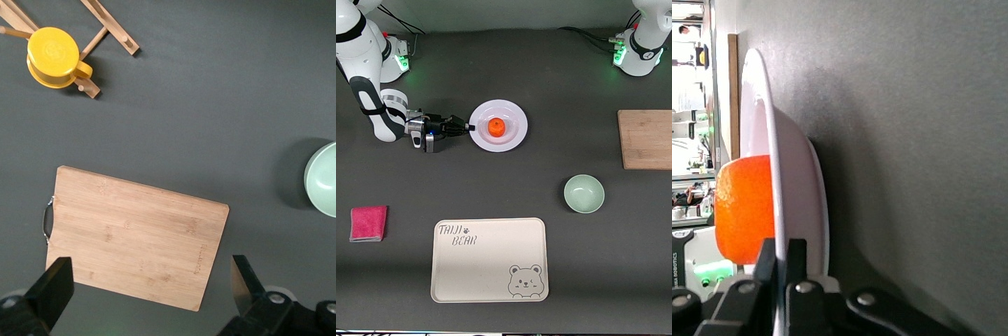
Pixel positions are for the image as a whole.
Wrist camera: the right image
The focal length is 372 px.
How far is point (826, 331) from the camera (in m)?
0.09
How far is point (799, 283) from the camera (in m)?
0.12
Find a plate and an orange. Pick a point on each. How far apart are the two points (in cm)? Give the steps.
Plate: at (778, 134), depth ~ 17.6 cm
Orange: at (744, 209), depth ~ 20.2 cm
Gap in the image plane ~ 4.6 cm
Depth gap = 20.2 - 17.6 = 2.6 cm
Distance = sqrt(gap in the image plane**2 + depth gap**2) = sqrt(4.6**2 + 2.6**2) = 5.3 cm
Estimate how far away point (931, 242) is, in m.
0.12
